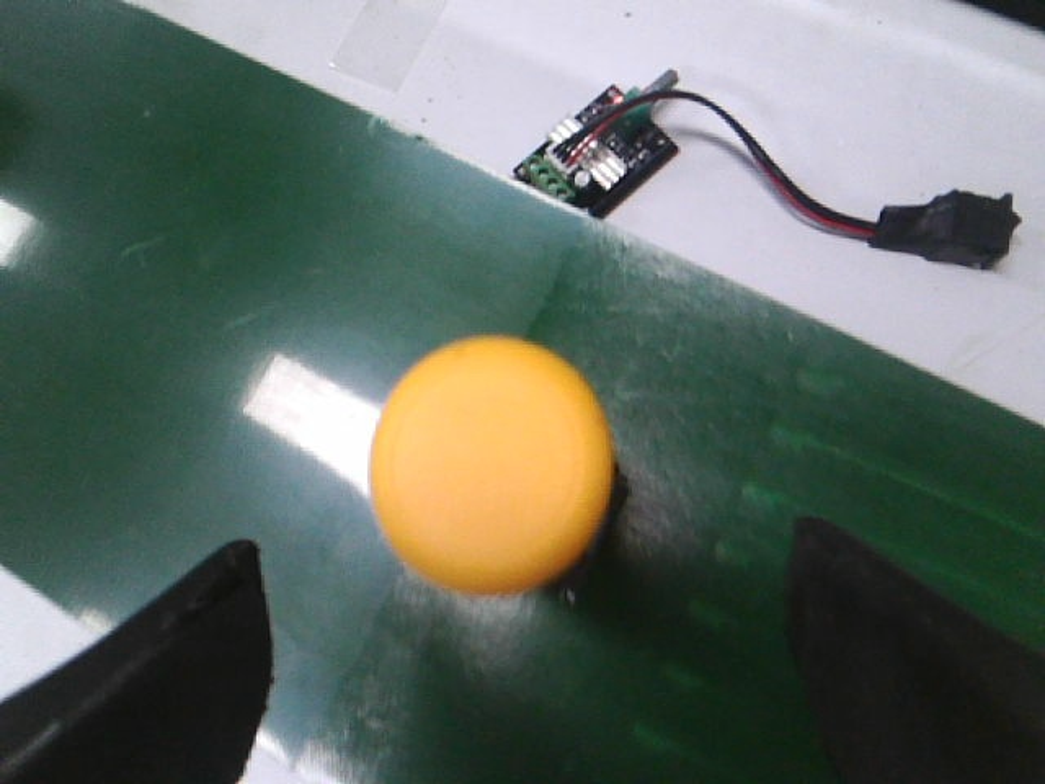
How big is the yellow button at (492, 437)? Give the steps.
Physical size ~ 4.0 cm
Opposite edges: (492, 337), (492, 592)
Size in the image = 592 - 337 = 255 px
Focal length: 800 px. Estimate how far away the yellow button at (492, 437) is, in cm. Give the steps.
Distance from the camera = focal length * physical size / size in the image = 800 * 4.0 / 255 = 12.5 cm
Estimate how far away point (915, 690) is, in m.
0.083
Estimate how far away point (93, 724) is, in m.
0.073
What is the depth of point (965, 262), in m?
0.262
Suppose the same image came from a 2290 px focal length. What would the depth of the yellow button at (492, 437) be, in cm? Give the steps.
Distance from the camera = focal length * physical size / size in the image = 2290 * 4.0 / 255 = 35.9 cm
